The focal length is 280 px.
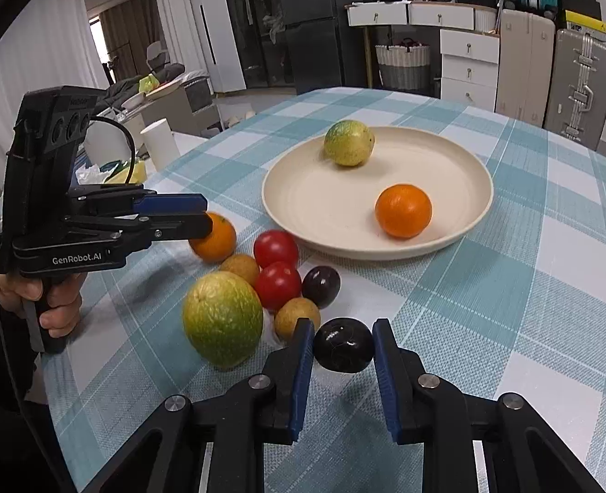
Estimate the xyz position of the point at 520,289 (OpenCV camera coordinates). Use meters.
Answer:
(0.144, 0.028, 0.146)

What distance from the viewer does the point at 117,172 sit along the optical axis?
554 millimetres

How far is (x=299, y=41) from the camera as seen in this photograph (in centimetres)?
177.8

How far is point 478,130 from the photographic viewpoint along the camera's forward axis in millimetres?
321

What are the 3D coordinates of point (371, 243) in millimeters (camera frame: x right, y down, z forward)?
(50, -2, 202)

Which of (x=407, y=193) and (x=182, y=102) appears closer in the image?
(x=407, y=193)

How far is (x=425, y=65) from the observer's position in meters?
1.458

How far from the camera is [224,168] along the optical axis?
348 mm

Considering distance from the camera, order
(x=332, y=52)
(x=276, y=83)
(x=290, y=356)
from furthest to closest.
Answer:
(x=276, y=83), (x=332, y=52), (x=290, y=356)

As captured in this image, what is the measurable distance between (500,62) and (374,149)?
151.6 centimetres

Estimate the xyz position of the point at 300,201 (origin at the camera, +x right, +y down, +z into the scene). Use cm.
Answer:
(-0.3, -4.0, 25.5)

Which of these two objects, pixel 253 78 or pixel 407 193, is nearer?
pixel 407 193

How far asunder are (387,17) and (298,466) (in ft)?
6.539

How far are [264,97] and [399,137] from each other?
8.796 ft

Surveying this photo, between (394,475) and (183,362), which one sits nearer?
(394,475)

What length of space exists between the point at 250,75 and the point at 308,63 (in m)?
0.987

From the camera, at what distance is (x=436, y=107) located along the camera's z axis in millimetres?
402

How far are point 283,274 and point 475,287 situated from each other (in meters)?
0.123

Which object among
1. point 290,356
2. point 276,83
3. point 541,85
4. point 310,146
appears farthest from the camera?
point 276,83

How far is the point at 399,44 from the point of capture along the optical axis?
1488 mm

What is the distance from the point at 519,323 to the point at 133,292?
0.987ft

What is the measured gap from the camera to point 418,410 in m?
0.063

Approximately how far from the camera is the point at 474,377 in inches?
4.65
